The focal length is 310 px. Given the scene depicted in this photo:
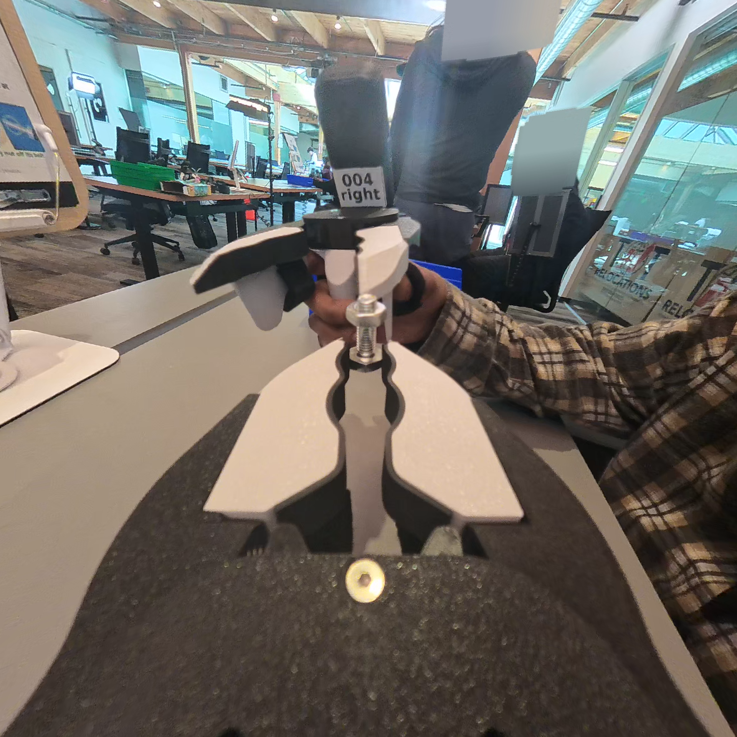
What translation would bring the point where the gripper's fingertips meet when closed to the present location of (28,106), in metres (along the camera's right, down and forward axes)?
(-0.325, -0.242, 0.153)

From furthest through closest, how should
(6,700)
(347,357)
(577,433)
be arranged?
(577,433) → (6,700) → (347,357)

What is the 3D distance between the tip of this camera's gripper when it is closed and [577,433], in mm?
396

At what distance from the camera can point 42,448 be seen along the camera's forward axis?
265 millimetres

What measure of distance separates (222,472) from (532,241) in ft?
6.328

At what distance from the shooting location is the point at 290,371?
0.344 ft

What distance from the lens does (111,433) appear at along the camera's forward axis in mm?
288

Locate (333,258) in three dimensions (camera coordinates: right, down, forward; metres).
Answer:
(-0.025, -0.079, 0.222)

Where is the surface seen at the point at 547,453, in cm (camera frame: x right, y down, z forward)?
(20.2, 9.6, 34.8)

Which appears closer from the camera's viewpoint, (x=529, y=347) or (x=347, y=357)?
(x=347, y=357)

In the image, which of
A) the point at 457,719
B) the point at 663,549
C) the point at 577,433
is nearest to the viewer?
the point at 457,719

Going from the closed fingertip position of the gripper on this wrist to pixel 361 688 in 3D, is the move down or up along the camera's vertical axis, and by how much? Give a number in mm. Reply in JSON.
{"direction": "down", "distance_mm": 50}

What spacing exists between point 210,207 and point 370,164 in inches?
100.41

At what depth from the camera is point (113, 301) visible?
519 millimetres

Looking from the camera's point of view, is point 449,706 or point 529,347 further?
point 529,347

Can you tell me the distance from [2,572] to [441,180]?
1.152 metres

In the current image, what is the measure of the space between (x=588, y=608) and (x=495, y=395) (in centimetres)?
34.5

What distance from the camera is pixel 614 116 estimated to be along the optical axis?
12.050 ft

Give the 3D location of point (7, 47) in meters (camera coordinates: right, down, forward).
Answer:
(-0.327, -0.291, 0.280)

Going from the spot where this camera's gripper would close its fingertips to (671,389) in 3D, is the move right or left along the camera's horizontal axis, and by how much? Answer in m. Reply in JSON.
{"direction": "right", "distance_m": 0.311}

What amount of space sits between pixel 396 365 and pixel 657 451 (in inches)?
14.27

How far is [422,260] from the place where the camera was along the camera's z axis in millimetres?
1205

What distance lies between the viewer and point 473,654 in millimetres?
42

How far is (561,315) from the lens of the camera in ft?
11.151

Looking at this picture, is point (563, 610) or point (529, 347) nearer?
point (563, 610)

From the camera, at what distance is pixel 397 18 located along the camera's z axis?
3.121 m

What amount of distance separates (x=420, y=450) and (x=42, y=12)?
27.459 feet
